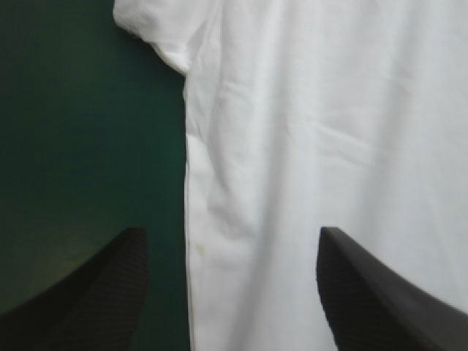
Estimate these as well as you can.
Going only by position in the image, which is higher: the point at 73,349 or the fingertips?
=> In the image, the fingertips appear higher than the point at 73,349.
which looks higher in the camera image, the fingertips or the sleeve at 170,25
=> The sleeve at 170,25 is higher in the camera image.
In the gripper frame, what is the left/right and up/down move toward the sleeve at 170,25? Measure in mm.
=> Aligning the claw with the sleeve at 170,25 in the tool frame takes 40 mm to the left and 69 mm up.
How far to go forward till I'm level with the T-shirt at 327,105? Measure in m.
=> Roughly 0.12 m.
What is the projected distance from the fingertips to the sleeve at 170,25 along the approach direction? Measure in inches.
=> About 6 in along the axis.
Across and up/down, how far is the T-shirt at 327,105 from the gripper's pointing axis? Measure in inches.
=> It's 2 in to the right and 1 in up.
